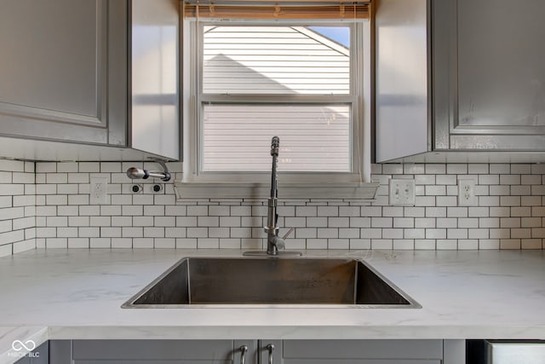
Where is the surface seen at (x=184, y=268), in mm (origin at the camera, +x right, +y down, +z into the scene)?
(-336, 327, 1334)

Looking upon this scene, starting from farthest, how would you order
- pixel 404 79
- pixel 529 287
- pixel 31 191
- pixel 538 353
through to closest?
pixel 31 191 > pixel 404 79 > pixel 529 287 > pixel 538 353

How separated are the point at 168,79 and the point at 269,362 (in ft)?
3.49

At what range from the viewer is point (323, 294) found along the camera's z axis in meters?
1.35

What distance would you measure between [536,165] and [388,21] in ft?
2.96

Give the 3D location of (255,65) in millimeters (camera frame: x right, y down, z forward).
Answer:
(-82, -545, 1638)

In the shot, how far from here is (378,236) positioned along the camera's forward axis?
1.53m

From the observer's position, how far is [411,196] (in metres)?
1.51

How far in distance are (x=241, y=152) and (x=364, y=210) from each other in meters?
0.61

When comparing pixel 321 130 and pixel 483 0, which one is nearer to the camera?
pixel 483 0

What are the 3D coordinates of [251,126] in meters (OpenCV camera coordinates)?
(-0.10, -0.26, 1.63)

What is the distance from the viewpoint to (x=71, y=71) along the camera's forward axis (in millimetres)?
921

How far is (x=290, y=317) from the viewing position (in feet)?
2.53

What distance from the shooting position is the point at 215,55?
1639 mm

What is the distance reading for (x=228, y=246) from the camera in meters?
1.54

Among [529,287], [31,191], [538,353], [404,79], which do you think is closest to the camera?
[538,353]

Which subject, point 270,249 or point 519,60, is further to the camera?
point 270,249

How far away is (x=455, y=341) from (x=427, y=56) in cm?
76

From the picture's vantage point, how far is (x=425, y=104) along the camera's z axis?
1031mm

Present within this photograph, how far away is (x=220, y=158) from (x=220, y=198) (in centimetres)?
21

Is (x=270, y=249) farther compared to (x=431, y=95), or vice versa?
(x=270, y=249)

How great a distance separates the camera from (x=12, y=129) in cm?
80

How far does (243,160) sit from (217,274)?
53 cm
